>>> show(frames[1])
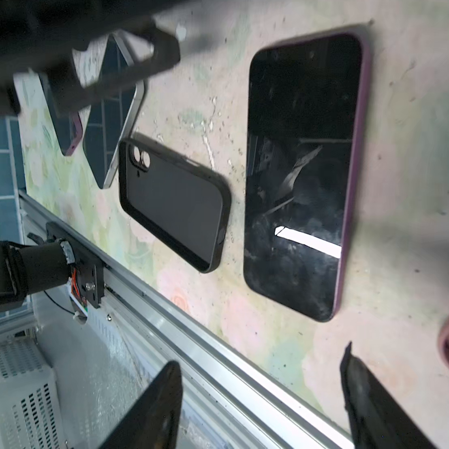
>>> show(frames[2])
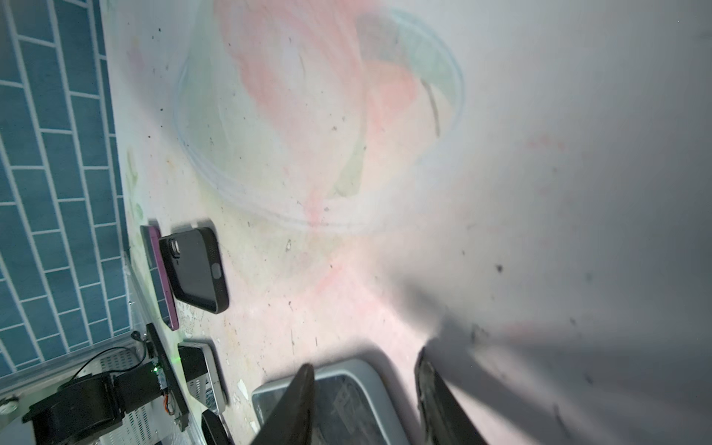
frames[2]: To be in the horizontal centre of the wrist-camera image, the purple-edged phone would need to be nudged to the right.
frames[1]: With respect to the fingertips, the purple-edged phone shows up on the right side of the frame.
